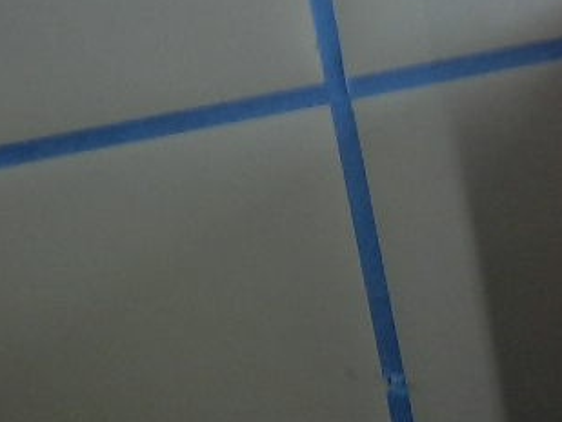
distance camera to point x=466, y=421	38.4 cm
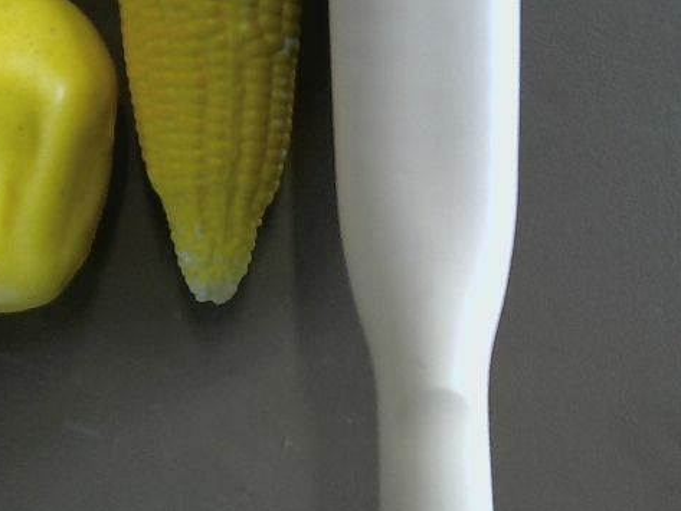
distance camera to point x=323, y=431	22.8 cm
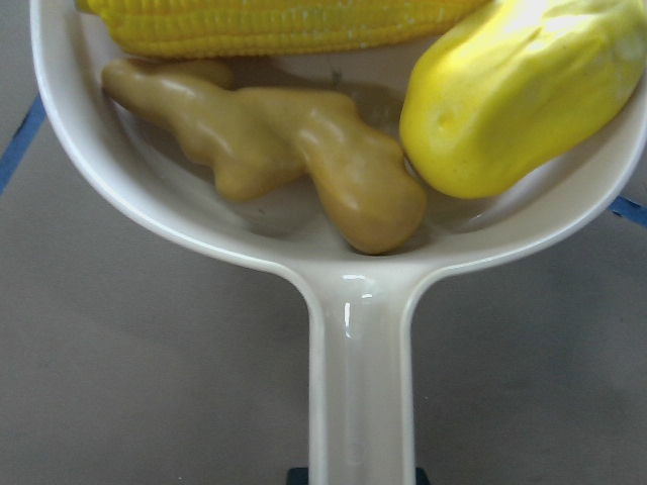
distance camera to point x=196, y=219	16.7 cm
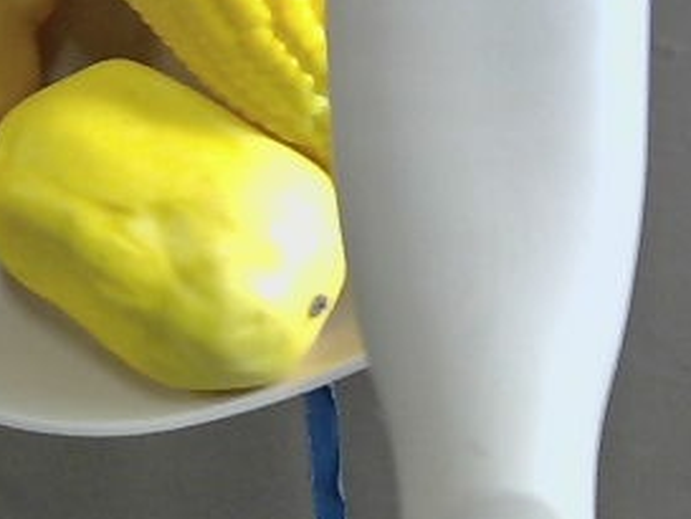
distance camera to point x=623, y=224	11.8 cm
